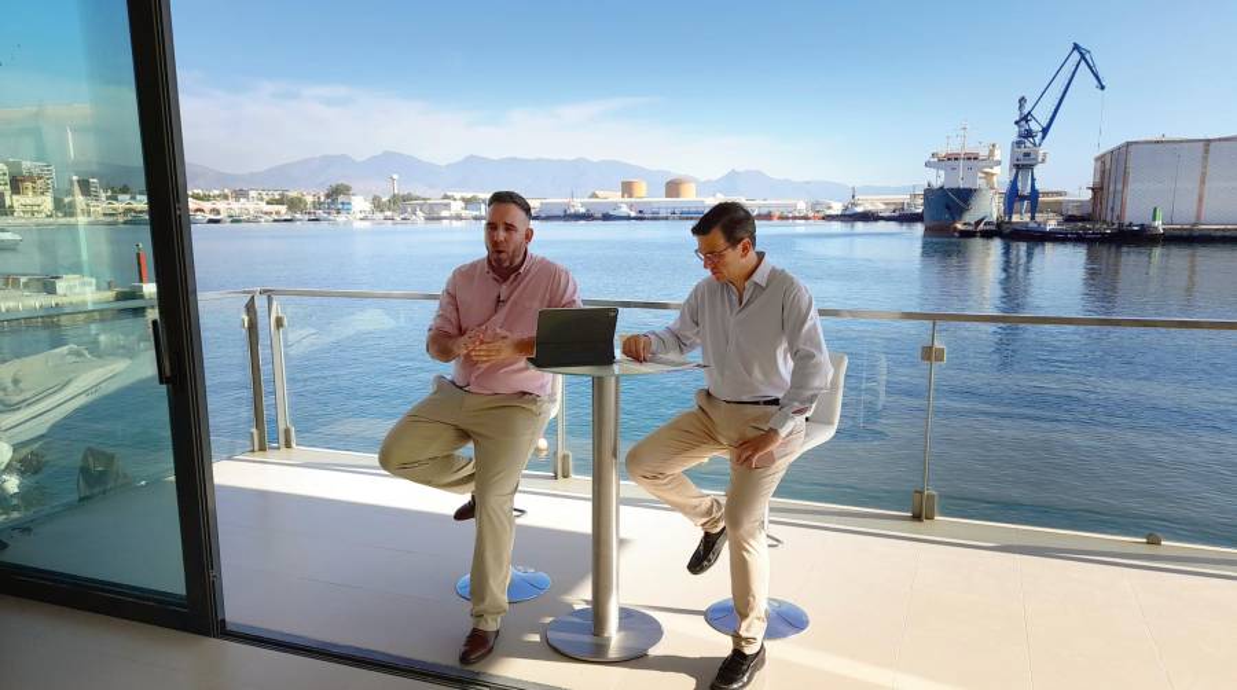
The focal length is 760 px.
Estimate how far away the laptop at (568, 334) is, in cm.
227.3
